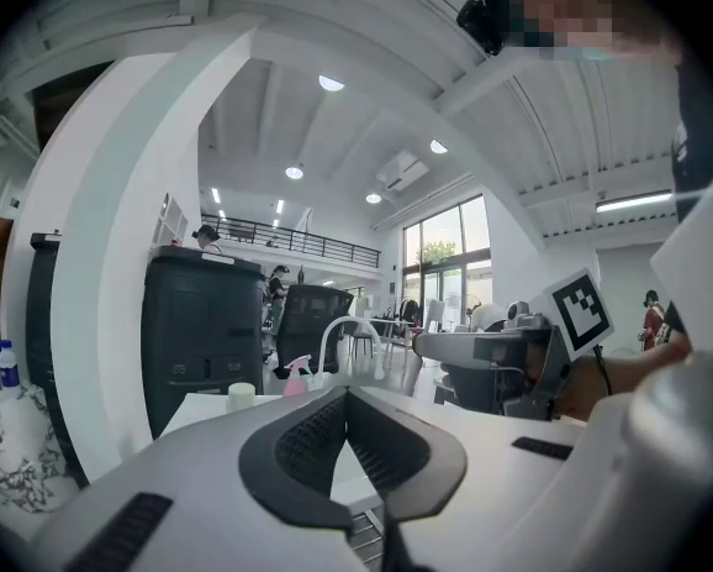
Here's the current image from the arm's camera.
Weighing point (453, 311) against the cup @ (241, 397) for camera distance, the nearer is the cup @ (241, 397).
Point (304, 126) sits 4.00 meters from the camera.
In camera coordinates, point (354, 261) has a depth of 7.02 meters.
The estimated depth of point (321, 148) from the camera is 4.65 meters.
